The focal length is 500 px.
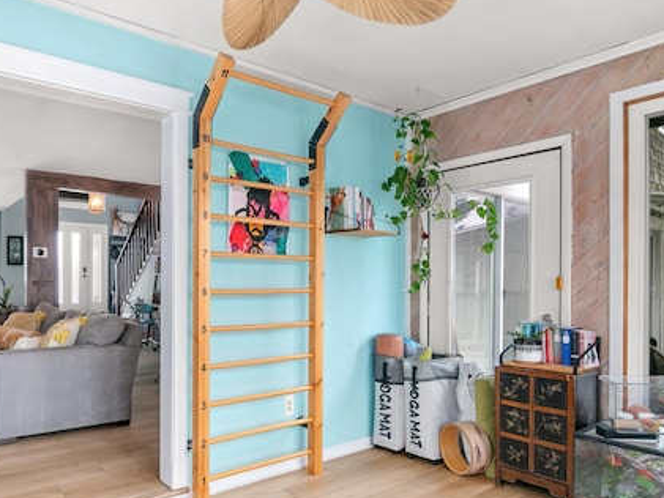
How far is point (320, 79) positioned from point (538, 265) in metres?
1.80

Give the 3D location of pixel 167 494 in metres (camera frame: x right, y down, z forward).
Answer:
(-0.88, 1.31, 2.51)

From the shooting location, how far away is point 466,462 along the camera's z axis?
3.07 meters

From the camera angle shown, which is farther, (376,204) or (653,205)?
(376,204)

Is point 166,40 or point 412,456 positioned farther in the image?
point 412,456

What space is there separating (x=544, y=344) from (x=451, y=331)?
0.79 metres

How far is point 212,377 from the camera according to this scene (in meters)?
2.72

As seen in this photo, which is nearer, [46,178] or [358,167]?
[358,167]

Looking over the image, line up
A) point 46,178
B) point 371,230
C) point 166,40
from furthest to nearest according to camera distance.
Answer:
point 46,178
point 371,230
point 166,40

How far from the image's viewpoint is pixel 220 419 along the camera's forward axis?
2.76m

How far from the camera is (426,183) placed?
3658 millimetres

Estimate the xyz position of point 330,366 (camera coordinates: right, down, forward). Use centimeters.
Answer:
(-2, 80, 339)

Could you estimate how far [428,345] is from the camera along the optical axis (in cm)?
378

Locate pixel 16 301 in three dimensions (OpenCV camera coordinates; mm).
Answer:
(-5667, 942, 8301)

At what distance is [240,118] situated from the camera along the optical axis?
2.95 m

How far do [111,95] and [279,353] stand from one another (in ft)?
5.74

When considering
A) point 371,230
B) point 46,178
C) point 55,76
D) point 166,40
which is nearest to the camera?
point 55,76

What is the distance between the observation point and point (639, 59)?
9.75 feet

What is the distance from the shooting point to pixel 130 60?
250 centimetres

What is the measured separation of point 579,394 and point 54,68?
10.1ft

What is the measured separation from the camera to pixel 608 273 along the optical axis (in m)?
2.99

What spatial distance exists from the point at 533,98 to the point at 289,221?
5.63ft

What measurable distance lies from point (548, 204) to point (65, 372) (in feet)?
11.6
